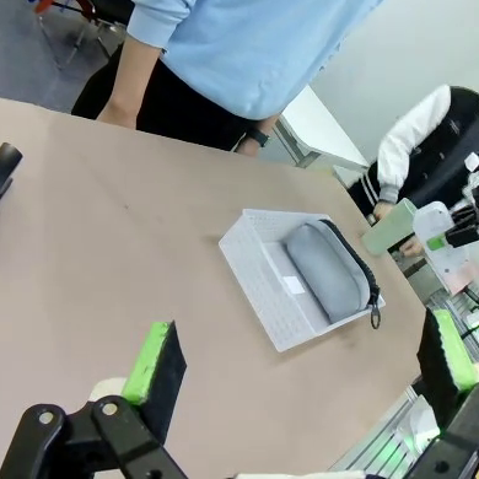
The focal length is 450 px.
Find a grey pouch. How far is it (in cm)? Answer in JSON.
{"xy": [339, 279], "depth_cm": 75.6}
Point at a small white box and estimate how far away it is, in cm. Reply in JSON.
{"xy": [290, 313], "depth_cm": 58.9}
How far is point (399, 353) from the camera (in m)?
0.87
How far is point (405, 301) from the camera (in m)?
1.09
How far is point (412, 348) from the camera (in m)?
0.94
